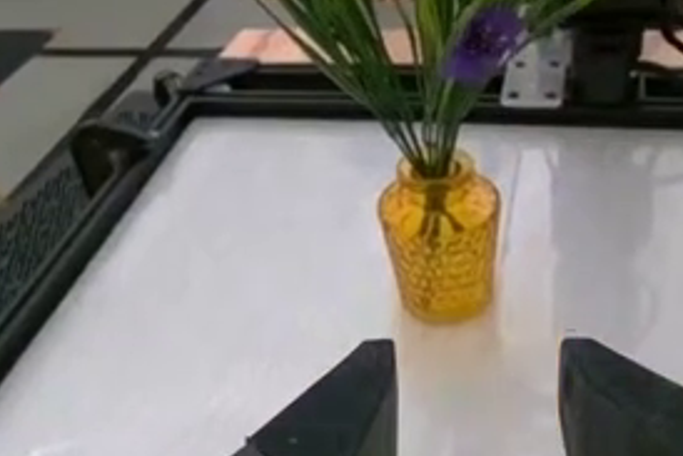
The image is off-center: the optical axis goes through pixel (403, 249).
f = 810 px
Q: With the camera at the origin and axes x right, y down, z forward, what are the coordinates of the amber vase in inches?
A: (0.8, -0.2, 18.2)
